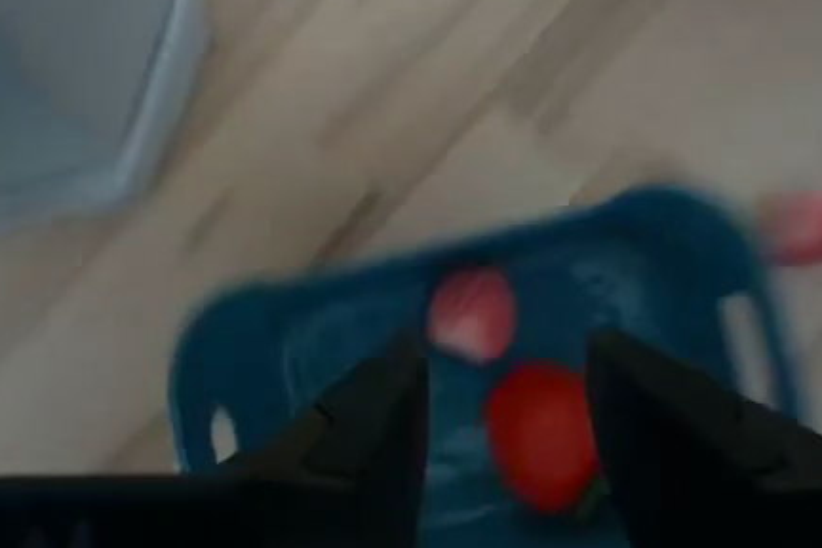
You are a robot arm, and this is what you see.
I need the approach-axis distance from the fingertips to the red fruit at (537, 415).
Roughly 5.9 centimeters ahead of the tips.
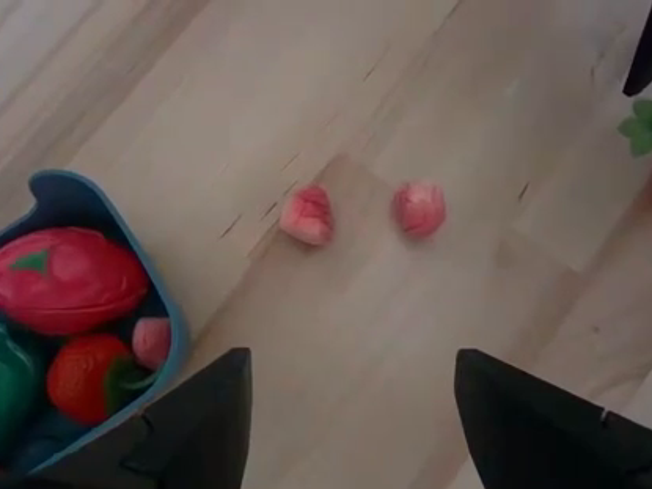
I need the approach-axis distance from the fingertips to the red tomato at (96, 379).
Roughly 9.4 centimeters ahead of the tips.
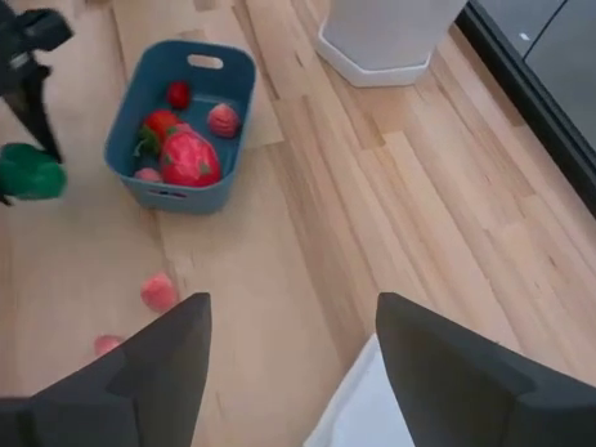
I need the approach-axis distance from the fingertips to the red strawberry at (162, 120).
Roughly 28.4 centimeters ahead of the tips.
